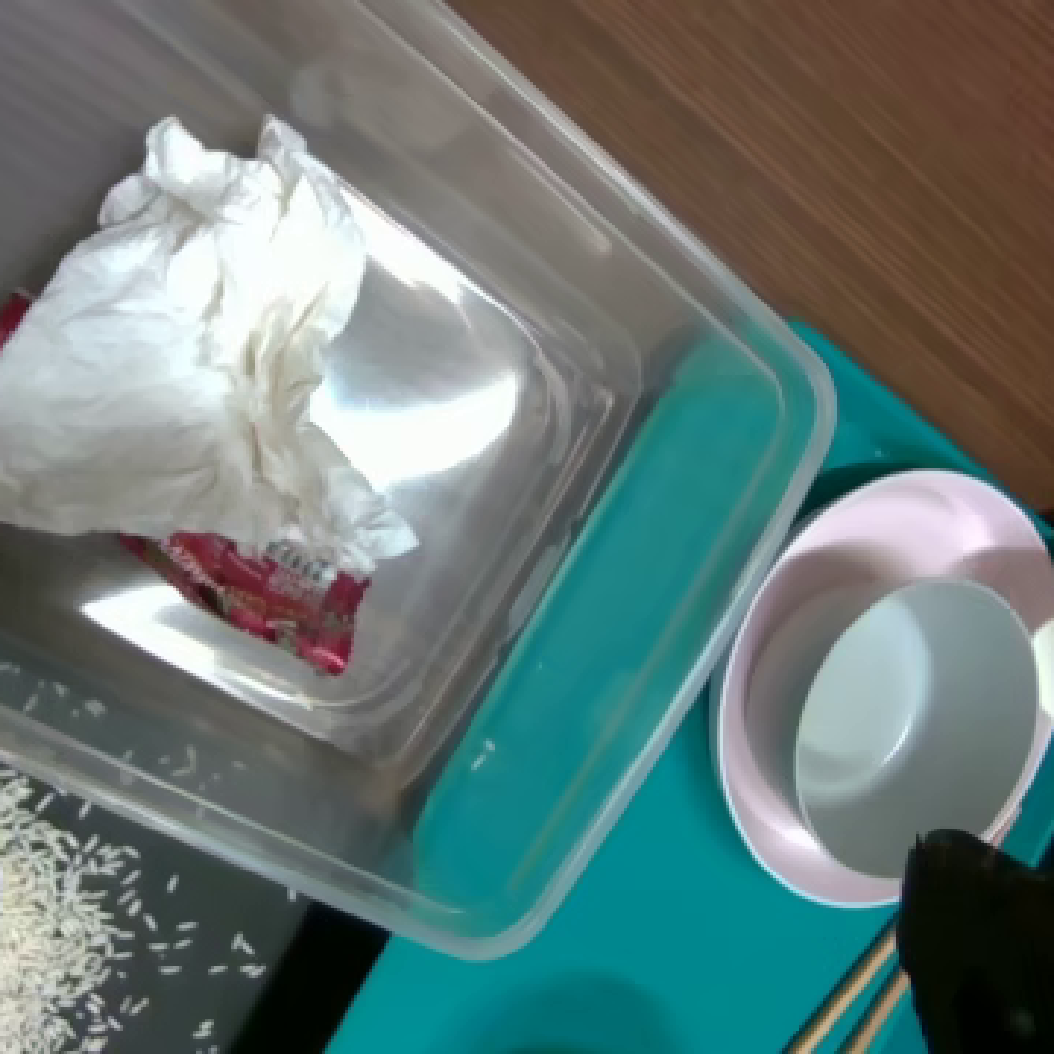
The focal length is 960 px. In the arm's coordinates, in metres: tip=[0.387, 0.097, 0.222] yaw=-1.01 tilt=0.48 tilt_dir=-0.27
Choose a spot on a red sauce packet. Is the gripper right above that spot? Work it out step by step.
Red sauce packet: at (256, 572)
Spot straight below the gripper: (209, 558)
Error right in the picture ≈ 0.013 m
Error up in the picture ≈ -0.005 m
Picture right, in the arm's axes = (cos(yaw), sin(yaw)) = (cos(-1.01), sin(-1.01)) = (0.532, -0.847)
Picture up, in the arm's axes = (-sin(yaw), cos(yaw)) = (0.847, 0.532)
Move = error right * picture right + error up * picture up = 0.013 * (0.532, -0.847) + (-0.005) * (0.847, 0.532) = (0.003, -0.014) m
Goal = tip + move = (0.387, 0.097) + (0.003, -0.014) = (0.390, 0.083) m
Distance to move = sqrt(0.003^2 + (-0.014)^2) = 0.014 m
Lined up (within 0.02 m)? 0.014 < 0.02, so yes
